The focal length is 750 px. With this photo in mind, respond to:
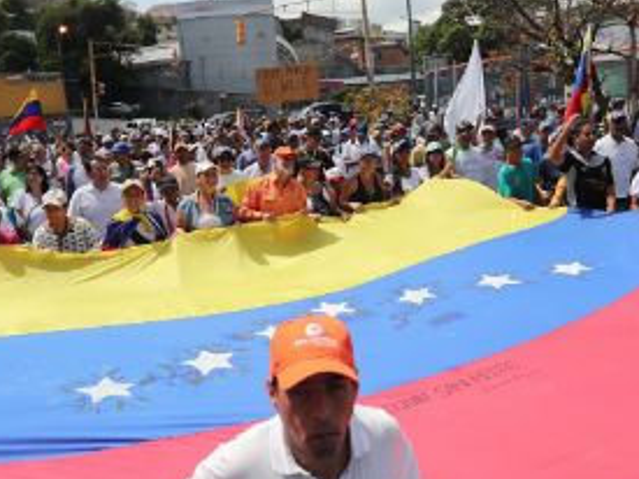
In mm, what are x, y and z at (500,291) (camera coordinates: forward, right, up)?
(5549, 1347, -391)

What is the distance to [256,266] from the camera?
6459 millimetres

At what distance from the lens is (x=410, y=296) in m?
5.65

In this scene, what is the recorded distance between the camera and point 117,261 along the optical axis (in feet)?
20.8

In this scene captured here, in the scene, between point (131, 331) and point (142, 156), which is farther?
point (142, 156)

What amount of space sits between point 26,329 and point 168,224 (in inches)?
111

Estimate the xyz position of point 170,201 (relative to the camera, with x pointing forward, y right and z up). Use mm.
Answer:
(8283, -1623, 414)

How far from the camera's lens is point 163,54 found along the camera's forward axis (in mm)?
68050

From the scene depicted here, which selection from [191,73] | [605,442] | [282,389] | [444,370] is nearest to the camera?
[282,389]

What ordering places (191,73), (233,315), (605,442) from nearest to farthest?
(605,442) → (233,315) → (191,73)

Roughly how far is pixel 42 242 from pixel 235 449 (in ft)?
17.7

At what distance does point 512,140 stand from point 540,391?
15.7 feet

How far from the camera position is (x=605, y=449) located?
3357 millimetres

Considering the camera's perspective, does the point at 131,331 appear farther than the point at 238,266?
No

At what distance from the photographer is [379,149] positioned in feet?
47.8

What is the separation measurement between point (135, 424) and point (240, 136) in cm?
1547

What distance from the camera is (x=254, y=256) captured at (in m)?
6.56

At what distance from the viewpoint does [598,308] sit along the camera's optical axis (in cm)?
511

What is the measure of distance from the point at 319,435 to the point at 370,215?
5.46 metres

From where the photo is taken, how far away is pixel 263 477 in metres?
1.86

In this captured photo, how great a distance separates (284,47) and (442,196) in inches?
2667

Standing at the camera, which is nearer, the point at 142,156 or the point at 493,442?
the point at 493,442

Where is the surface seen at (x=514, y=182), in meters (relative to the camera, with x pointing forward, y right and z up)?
(8.22, 2.14, 0.62)
